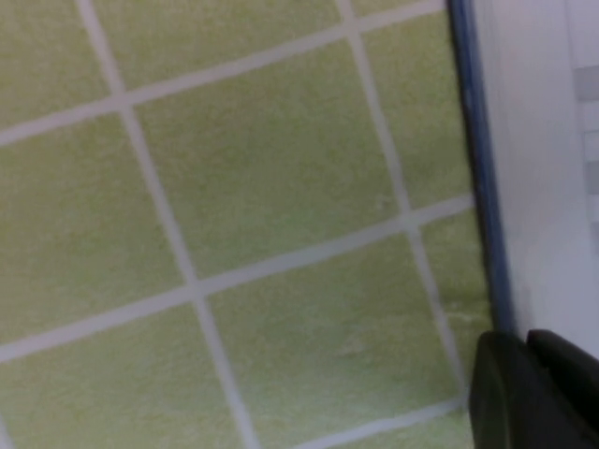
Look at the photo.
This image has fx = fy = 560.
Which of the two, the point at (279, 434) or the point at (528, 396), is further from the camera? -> the point at (279, 434)
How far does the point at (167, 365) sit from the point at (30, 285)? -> 3.5 cm
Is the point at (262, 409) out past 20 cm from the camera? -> no
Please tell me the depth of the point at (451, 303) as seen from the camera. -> 13.3 cm
